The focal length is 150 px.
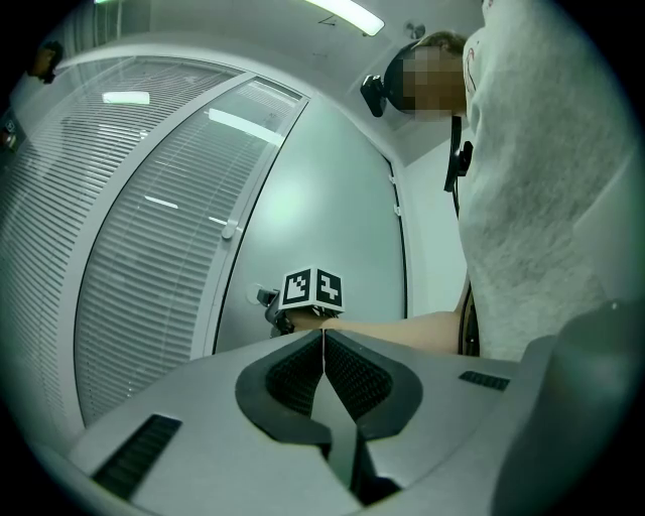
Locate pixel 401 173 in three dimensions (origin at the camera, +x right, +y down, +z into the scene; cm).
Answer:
(69.8, -74.1, 116.4)

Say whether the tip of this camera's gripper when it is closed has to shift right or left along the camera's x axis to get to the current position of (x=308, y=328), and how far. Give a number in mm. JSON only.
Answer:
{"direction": "left", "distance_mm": 30}

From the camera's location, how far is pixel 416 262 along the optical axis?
2.879 ft

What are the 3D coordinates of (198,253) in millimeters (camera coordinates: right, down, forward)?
(-351, -11, 359)

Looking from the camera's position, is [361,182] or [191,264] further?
[361,182]

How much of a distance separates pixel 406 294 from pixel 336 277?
0.690 m

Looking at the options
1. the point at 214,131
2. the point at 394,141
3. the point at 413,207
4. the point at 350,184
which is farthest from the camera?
the point at 394,141

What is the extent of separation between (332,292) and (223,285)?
1.047 ft

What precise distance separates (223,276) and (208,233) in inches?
5.41

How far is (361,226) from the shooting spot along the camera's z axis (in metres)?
0.706

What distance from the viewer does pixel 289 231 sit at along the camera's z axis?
1.661ft

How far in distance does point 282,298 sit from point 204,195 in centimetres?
43.6

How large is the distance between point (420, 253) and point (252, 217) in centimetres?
102.9

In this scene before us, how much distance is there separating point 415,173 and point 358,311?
1.369m

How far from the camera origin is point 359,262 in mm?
644

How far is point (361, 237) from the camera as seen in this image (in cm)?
68.6

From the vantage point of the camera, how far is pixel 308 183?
594 millimetres

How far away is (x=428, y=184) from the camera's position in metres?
1.049

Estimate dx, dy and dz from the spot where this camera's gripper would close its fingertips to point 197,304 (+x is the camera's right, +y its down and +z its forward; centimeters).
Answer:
(-34.4, 7.4, 21.9)

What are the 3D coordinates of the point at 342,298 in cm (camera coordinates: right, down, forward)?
(3.2, 6.9, 24.7)

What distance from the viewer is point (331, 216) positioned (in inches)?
24.30

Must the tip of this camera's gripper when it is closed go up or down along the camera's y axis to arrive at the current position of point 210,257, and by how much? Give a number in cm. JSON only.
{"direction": "up", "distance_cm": 5.3}

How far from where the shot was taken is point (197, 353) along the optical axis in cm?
29.7

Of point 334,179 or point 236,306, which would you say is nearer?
point 236,306

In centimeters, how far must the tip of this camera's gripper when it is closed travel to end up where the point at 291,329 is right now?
16.4

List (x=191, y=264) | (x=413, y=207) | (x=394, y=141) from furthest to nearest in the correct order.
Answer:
(x=394, y=141) > (x=413, y=207) > (x=191, y=264)

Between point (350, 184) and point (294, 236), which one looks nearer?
point (294, 236)
